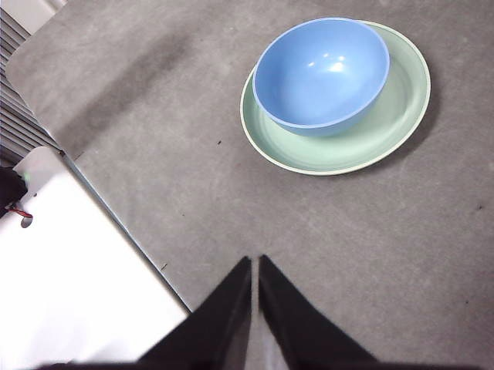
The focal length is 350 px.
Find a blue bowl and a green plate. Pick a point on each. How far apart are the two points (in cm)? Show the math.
Blue bowl: at (319, 76), depth ≈ 40.4 cm
Green plate: at (397, 112), depth ≈ 36.4 cm
Offset in the image plane ≈ 8.8 cm
Depth offset = 40.4 - 36.4 = 4.0 cm
Total distance = √(offset in the image plane² + depth offset²) = √(8.8² + 4.0²) = 9.7 cm
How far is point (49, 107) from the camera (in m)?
0.545
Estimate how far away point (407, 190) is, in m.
0.334
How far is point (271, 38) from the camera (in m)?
0.467
